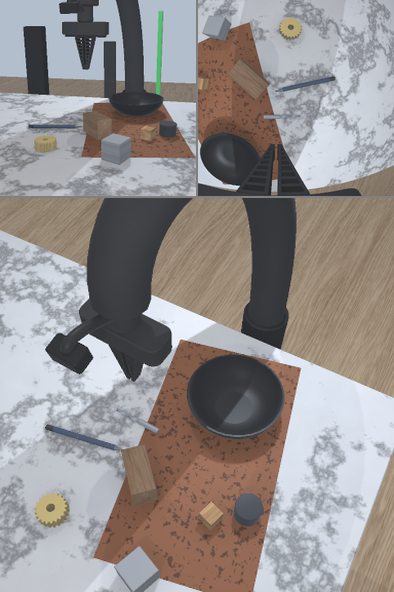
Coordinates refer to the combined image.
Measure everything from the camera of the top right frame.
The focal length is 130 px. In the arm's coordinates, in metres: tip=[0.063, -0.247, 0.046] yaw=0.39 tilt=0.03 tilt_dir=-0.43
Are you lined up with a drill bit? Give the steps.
Drill bit: pixel (280, 116)
Going straight down, the gripper lands at: (276, 115)
Error right in the image ~ 0.008 m
Error up in the image ~ -0.002 m
Image right, in the arm's axes = (cos(yaw), sin(yaw)) = (cos(0.39), sin(0.39)) = (0.925, 0.380)
Image up, in the arm's axes = (-sin(yaw), cos(yaw)) = (-0.380, 0.925)
Move = error right * image right + error up * image up = 0.008 * (0.925, 0.380) + (-0.002) * (-0.380, 0.925) = (0.008, 0.001) m
Goal = tip + move = (0.063, -0.247) + (0.008, 0.001) = (0.071, -0.246) m
Distance to move = sqrt(0.008**2 + 0.001**2) = 0.008 m
Lined up (within 0.02 m)? 0.008 < 0.02, so yes
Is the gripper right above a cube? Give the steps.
Cube: pixel (201, 82)
Going straight down, the gripper lands at: (276, 115)
Error right in the image ~ -0.176 m
Error up in the image ~ 0.079 m
Image right, in the arm's axes = (cos(yaw), sin(yaw)) = (cos(0.39), sin(0.39)) = (0.925, 0.380)
Image up, in the arm's axes = (-sin(yaw), cos(yaw)) = (-0.380, 0.925)
Move = error right * image right + error up * image up = -0.176 * (0.925, 0.380) + 0.079 * (-0.380, 0.925) = (-0.193, 0.006) m
Goal = tip + move = (0.063, -0.247) + (-0.193, 0.006) = (-0.130, -0.241) m
Distance to move = sqrt((-0.193)**2 + 0.006**2) = 0.193 m
Lined up (within 0.02 m)? 0.193 >= 0.02, so no
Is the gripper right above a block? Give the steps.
Block: pixel (248, 78)
Going straight down, the gripper lands at: (276, 115)
Error right in the image ~ -0.055 m
Error up in the image ~ 0.085 m
Image right, in the arm's axes = (cos(yaw), sin(yaw)) = (cos(0.39), sin(0.39)) = (0.925, 0.380)
Image up, in the arm's axes = (-sin(yaw), cos(yaw)) = (-0.380, 0.925)
Move = error right * image right + error up * image up = -0.055 * (0.925, 0.380) + 0.085 * (-0.380, 0.925) = (-0.083, 0.058) m
Goal = tip + move = (0.063, -0.247) + (-0.083, 0.058) = (-0.020, -0.189) m
Distance to move = sqrt((-0.083)**2 + 0.058**2) = 0.101 m
Lined up (within 0.02 m)? 0.101 >= 0.02, so no
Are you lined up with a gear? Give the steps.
Gear: pixel (291, 25)
Going straight down, the gripper lands at: (276, 115)
Error right in the image ~ 0.030 m
Error up in the image ~ 0.205 m
Image right, in the arm's axes = (cos(yaw), sin(yaw)) = (cos(0.39), sin(0.39)) = (0.925, 0.380)
Image up, in the arm's axes = (-sin(yaw), cos(yaw)) = (-0.380, 0.925)
Move = error right * image right + error up * image up = 0.030 * (0.925, 0.380) + 0.205 * (-0.380, 0.925) = (-0.050, 0.201) m
Goal = tip + move = (0.063, -0.247) + (-0.050, 0.201) = (0.013, -0.046) m
Distance to move = sqrt((-0.050)**2 + 0.201**2) = 0.207 m
Lined up (within 0.02 m)? 0.207 >= 0.02, so no
